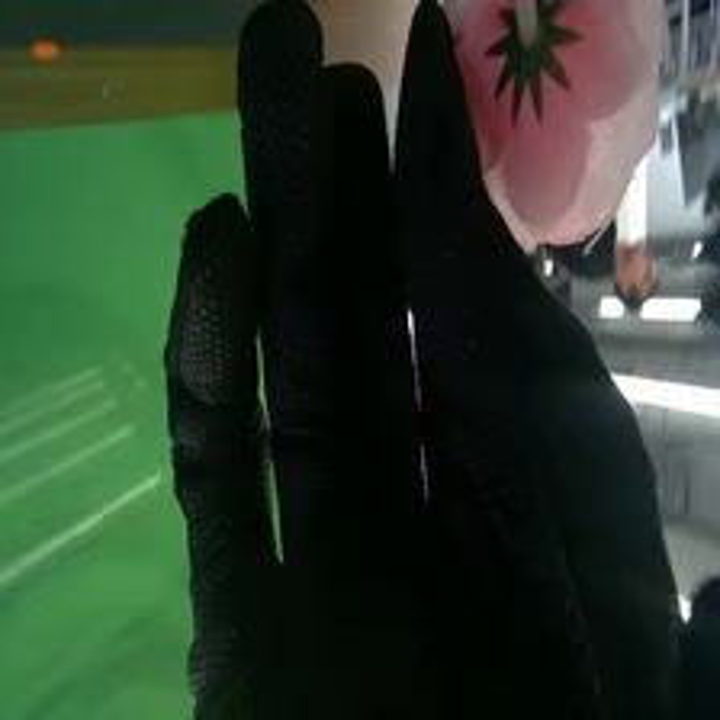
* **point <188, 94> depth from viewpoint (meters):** 0.33
